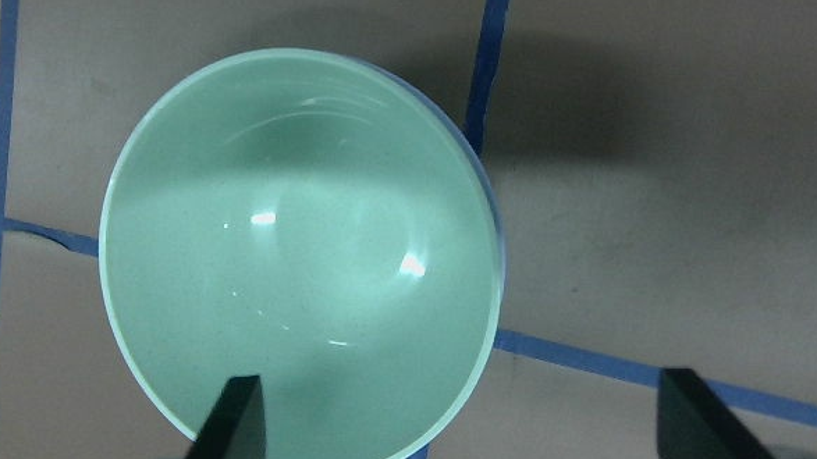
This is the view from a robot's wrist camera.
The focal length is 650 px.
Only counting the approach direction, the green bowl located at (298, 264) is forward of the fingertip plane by 0.129 m.
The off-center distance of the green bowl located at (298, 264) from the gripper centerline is 0.062 m left.
